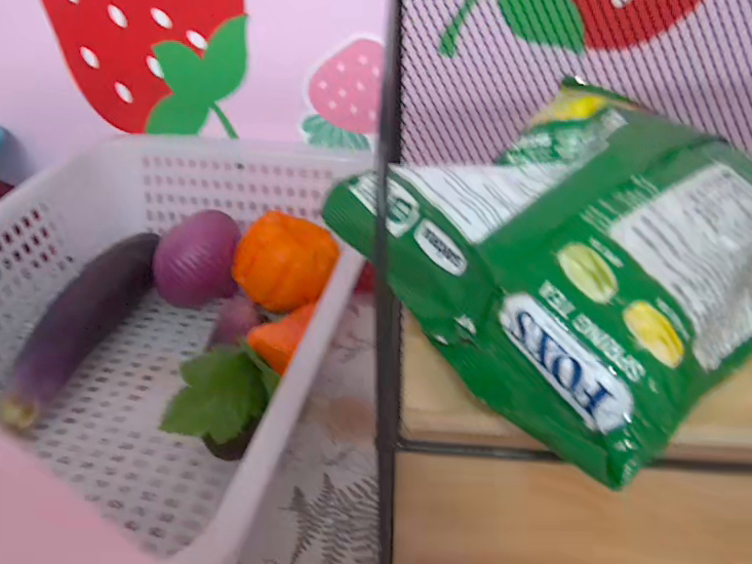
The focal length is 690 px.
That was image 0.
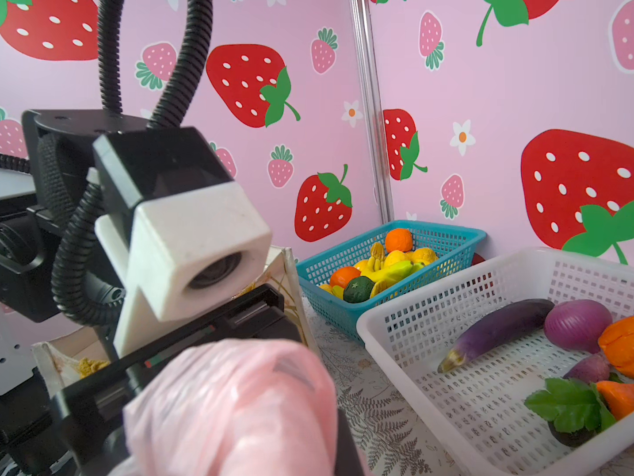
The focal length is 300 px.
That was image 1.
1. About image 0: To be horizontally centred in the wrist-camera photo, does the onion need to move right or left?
Right
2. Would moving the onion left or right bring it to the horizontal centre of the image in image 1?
Left
